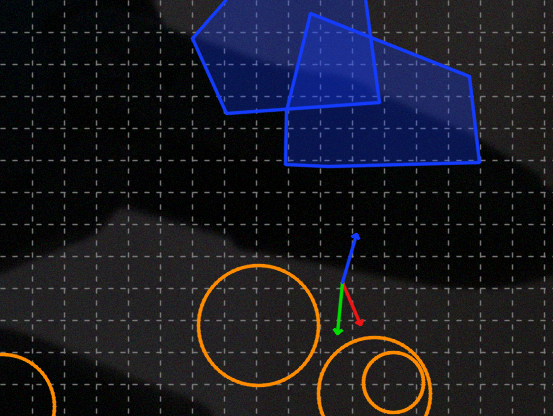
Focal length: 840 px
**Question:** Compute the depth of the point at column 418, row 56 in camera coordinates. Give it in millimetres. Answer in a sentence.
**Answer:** The range from the camera to the point at column 418, row 56 is 751 millimetres.

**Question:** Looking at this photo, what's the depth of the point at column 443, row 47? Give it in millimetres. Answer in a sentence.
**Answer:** The point at column 443, row 47 lies at roughly 745 millimetres from the camera.

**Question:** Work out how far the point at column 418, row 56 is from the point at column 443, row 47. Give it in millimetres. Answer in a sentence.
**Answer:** Going straight from the point at column 418, row 56 to the point at column 443, row 47 covers 22 millimetres.

